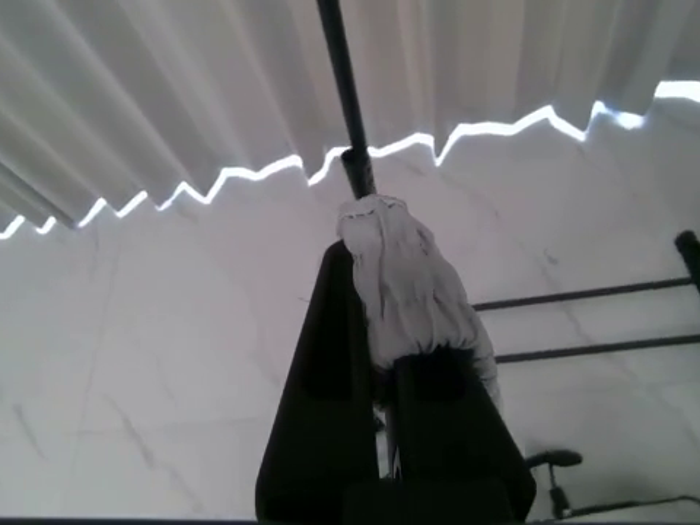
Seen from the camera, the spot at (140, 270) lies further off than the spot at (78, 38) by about 42 cm.
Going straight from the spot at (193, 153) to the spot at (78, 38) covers 48 cm.
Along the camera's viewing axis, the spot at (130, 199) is 164 cm out.
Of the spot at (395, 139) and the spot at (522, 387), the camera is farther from the spot at (395, 139).
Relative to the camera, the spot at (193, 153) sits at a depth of 152 cm.
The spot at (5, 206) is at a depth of 159 cm.
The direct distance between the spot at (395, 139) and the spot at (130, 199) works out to 95 cm.
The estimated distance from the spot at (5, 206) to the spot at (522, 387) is 176 cm.
